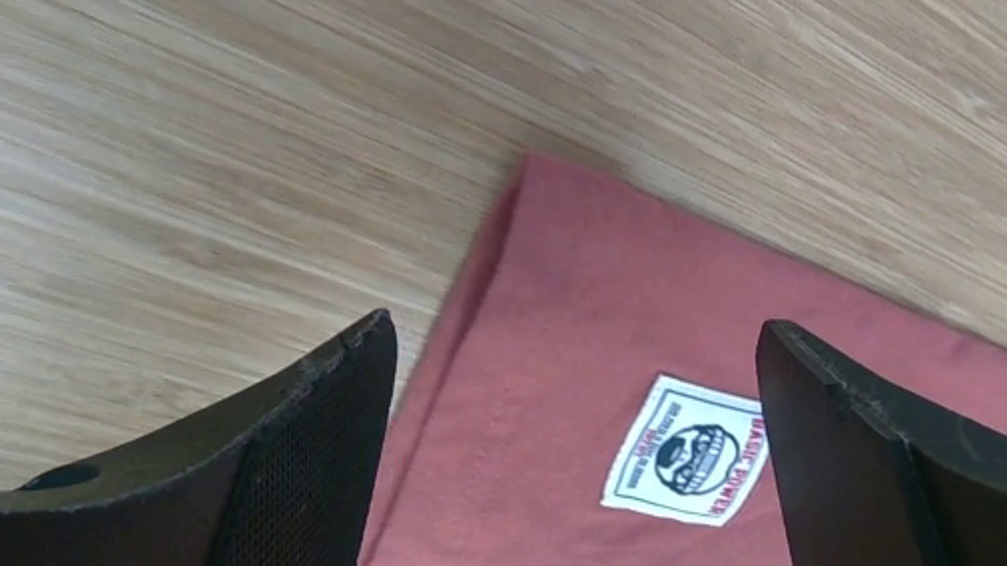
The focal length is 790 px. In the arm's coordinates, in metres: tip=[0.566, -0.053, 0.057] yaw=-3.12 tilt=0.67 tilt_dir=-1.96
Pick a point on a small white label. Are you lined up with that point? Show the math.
Small white label: pixel (692, 451)
Going straight down, the gripper lands at: (536, 268)
Error right in the picture ≈ 0.043 m
Error up in the picture ≈ -0.057 m
Picture right, in the arm's axes = (cos(yaw), sin(yaw)) = (cos(-3.12), sin(-3.12)) = (-1.000, -0.022)
Picture up, in the arm's axes = (-sin(yaw), cos(yaw)) = (0.022, -1.000)
Move = error right × picture right + error up × picture up = 0.043 × (-1.000, -0.022) + (-0.057) × (0.022, -1.000) = (-0.044, 0.056) m
Goal = tip + move = (0.566, -0.053) + (-0.044, 0.056) = (0.522, 0.003) m
Distance to move = √((-0.044)² + 0.056²) = 0.071 m
Lined up (within 0.02 m)? 0.071 ≥ 0.02, so no
